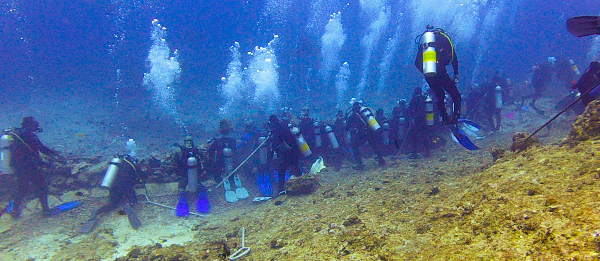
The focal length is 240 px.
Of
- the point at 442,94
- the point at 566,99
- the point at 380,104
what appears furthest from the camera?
the point at 380,104

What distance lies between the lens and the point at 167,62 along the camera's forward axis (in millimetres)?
34406

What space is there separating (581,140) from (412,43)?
253ft

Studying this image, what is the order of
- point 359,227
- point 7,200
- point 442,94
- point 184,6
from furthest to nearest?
1. point 184,6
2. point 7,200
3. point 442,94
4. point 359,227

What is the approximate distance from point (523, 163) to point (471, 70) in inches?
3025

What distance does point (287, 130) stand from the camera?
670 cm

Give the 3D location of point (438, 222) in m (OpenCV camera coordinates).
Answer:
(1.52, 1.00, 2.66)

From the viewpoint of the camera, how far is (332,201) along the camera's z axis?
479 centimetres

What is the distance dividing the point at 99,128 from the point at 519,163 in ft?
78.5

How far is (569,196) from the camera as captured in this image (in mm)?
2039

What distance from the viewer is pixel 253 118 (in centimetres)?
2091

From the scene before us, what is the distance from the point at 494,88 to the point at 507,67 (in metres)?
61.5

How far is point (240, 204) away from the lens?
7.04m

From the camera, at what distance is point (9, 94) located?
1438 inches

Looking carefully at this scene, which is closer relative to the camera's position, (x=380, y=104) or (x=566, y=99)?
(x=566, y=99)

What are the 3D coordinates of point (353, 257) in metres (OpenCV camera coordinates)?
(0.55, 1.30, 2.47)

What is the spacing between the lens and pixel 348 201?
177 inches

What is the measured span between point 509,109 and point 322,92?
29106 millimetres

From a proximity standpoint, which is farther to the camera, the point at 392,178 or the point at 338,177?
the point at 338,177

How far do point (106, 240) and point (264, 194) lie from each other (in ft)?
12.4

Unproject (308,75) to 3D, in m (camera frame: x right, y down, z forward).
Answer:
(2.32, -15.24, 67.62)

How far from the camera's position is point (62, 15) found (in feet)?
205

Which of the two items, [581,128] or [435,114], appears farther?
[435,114]
